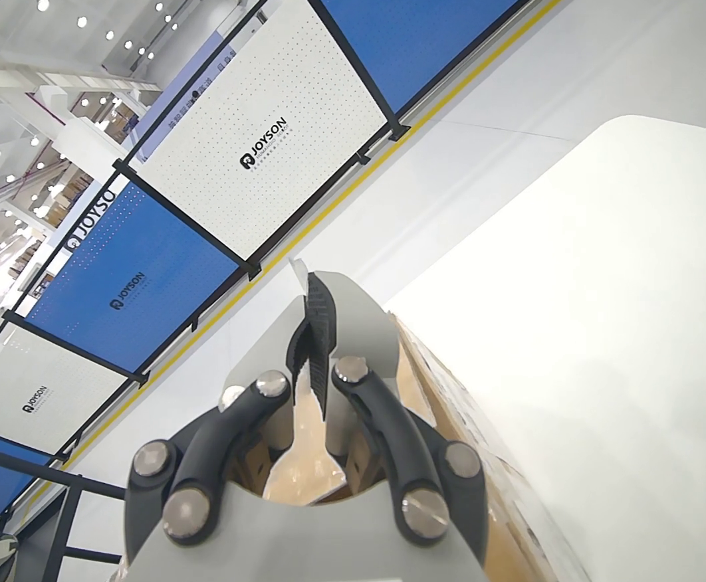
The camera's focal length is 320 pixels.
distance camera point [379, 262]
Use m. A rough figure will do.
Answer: 1.64m
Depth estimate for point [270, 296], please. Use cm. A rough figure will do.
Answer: 216cm
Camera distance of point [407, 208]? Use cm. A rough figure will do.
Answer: 174cm
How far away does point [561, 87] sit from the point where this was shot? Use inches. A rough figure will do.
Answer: 61in
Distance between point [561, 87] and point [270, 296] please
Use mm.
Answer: 1985mm
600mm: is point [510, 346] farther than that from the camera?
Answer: No
